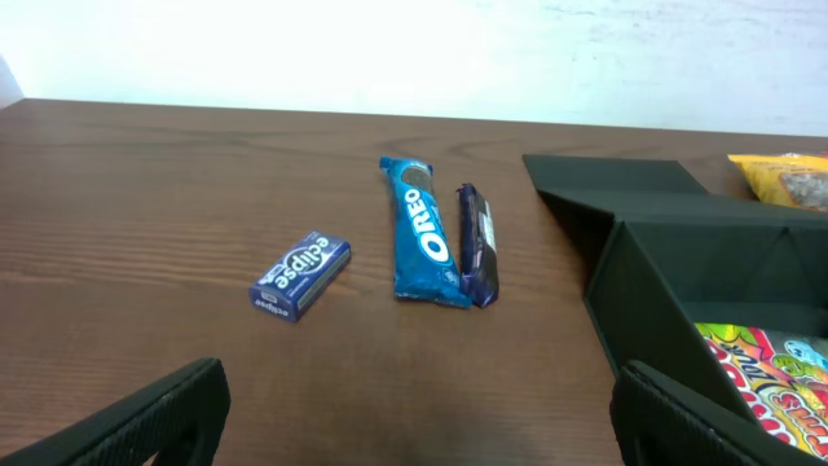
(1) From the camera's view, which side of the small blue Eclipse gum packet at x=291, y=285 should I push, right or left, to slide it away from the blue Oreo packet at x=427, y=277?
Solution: right
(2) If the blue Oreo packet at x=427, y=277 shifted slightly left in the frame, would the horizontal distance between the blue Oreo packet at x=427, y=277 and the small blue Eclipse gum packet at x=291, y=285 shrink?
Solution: yes
